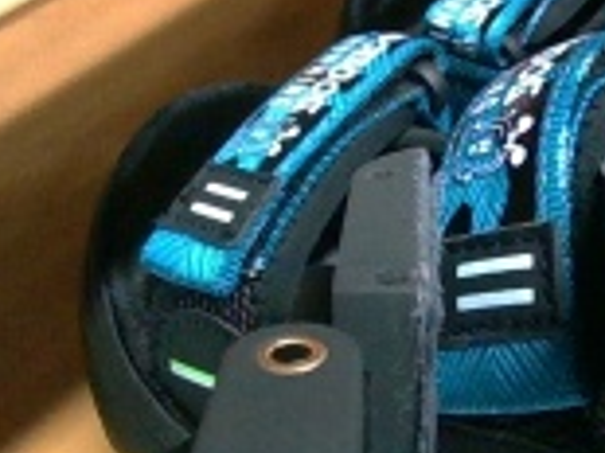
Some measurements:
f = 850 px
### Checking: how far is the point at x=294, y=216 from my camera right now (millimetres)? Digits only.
123

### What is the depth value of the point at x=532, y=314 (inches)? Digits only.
3.6

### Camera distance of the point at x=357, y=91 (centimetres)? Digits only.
13.9

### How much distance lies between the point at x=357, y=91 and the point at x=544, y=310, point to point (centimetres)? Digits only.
5.9

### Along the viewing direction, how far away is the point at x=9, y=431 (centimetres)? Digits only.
20.4

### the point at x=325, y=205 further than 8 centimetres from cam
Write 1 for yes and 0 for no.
1

